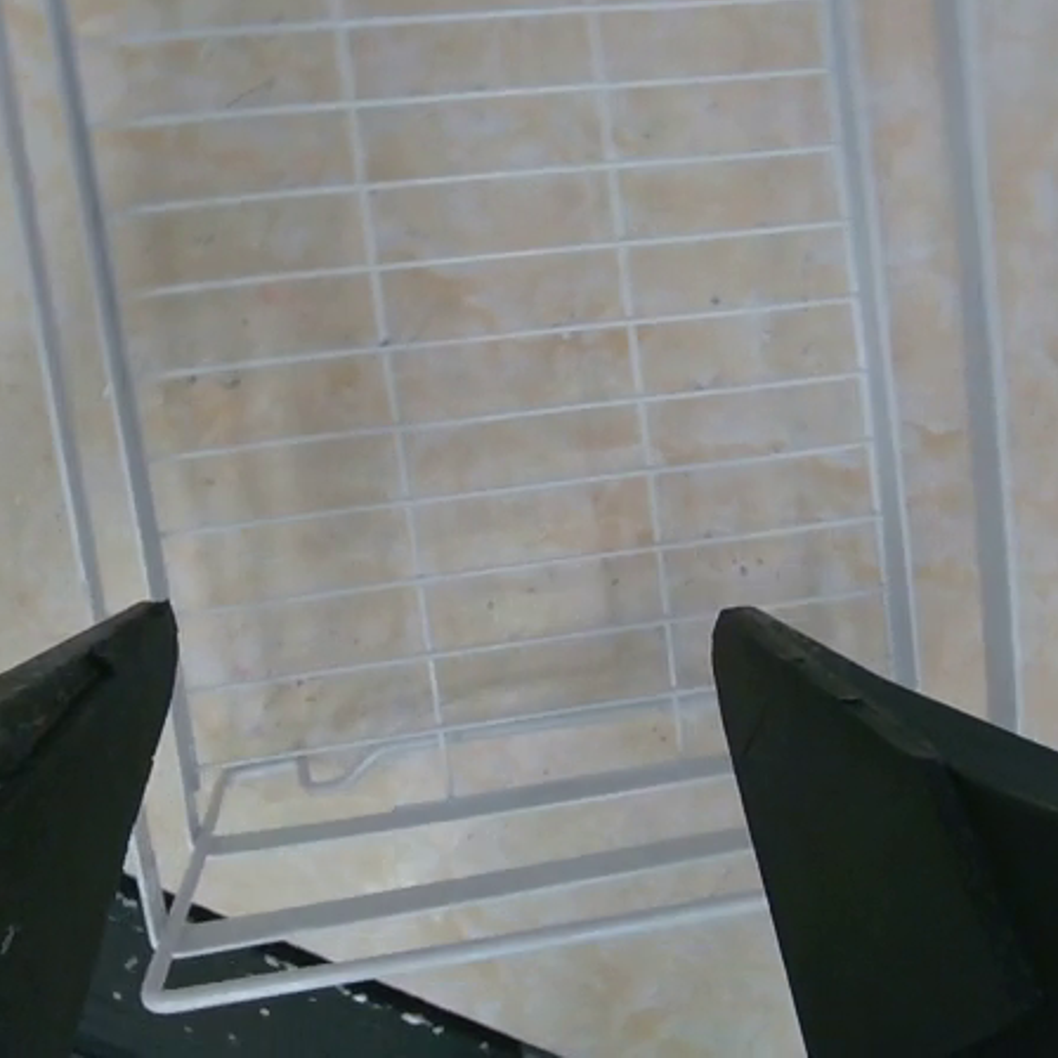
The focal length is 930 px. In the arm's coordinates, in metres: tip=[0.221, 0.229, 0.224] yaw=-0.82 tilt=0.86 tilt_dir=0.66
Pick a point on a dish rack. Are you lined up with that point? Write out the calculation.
Dish rack: pixel (317, 445)
Going straight down, the gripper lands at: (387, 539)
Error right in the picture ~ -0.027 m
Error up in the picture ~ 0.036 m
Picture right, in the arm's axes = (cos(yaw), sin(yaw)) = (cos(-0.82), sin(-0.82)) = (0.682, -0.731)
Picture up, in the arm's axes = (-sin(yaw), cos(yaw)) = (0.731, 0.682)
Move = error right * picture right + error up * picture up = -0.027 * (0.682, -0.731) + 0.036 * (0.731, 0.682) = (0.008, 0.044) m
Goal = tip + move = (0.221, 0.229) + (0.008, 0.044) = (0.229, 0.273) m
Length of the move = sqrt(0.008**2 + 0.044**2) = 0.045 m
Lined up (within 0.02 m)? 0.045 >= 0.02, so no
